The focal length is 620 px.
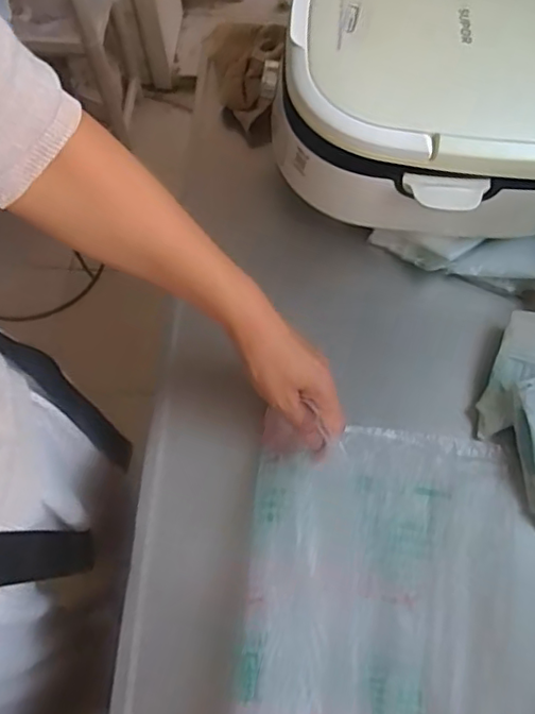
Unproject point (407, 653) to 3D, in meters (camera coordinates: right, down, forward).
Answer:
(0.111, 0.220, 0.517)

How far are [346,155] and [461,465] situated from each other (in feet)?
0.954

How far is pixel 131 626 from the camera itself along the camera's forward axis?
1.754 feet

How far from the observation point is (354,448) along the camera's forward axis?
56.5 centimetres

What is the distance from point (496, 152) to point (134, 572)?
447mm

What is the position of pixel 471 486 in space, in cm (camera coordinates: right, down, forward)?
(18.1, 10.5, 55.3)

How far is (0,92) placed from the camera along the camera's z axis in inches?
11.94

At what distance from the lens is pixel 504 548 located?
54.3cm

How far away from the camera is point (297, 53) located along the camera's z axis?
0.501 meters

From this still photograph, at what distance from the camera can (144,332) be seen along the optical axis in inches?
59.74

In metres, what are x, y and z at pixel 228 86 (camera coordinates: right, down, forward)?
(-0.045, -0.326, 0.692)

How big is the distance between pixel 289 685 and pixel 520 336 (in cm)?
33.9

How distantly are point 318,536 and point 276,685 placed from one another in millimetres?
101

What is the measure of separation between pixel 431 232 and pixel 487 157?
0.119 meters

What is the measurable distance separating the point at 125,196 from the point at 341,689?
1.191 ft

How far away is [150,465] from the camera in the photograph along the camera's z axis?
580 millimetres

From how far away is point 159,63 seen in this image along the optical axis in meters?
1.669

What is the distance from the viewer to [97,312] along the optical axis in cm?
152.0
